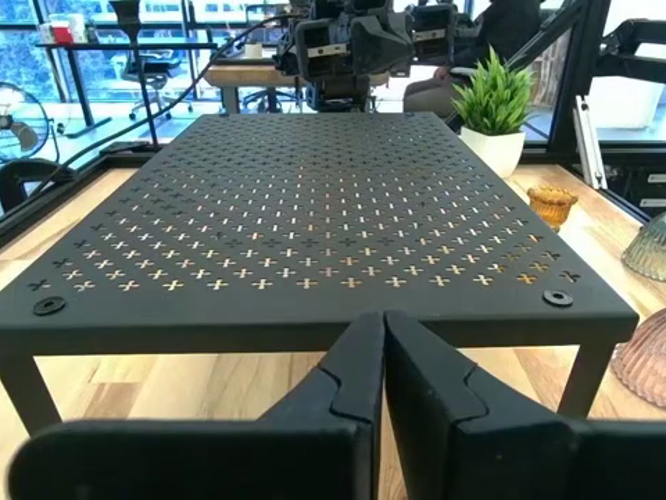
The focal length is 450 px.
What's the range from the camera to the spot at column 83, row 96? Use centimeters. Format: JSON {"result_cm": 495.9}
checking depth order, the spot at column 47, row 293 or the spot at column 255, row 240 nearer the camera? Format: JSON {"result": "spot at column 47, row 293"}
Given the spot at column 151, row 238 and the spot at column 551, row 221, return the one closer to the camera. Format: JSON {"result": "spot at column 151, row 238"}
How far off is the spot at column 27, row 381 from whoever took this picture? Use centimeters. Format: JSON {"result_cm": 16.8}
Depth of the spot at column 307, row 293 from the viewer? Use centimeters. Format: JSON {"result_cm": 16.8}
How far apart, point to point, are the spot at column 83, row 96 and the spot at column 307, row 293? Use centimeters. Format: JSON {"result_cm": 576.1}
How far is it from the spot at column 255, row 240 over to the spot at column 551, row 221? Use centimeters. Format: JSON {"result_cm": 30.5}
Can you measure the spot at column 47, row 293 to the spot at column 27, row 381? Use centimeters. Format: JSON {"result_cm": 3.3}
